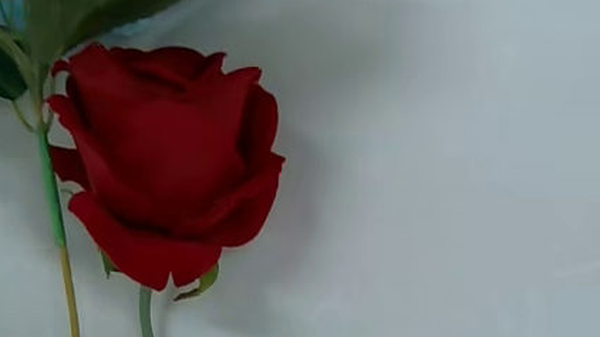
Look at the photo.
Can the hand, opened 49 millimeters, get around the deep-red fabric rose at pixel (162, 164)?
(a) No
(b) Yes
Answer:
(a)
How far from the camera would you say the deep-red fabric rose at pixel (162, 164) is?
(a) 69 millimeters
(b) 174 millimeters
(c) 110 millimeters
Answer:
(b)
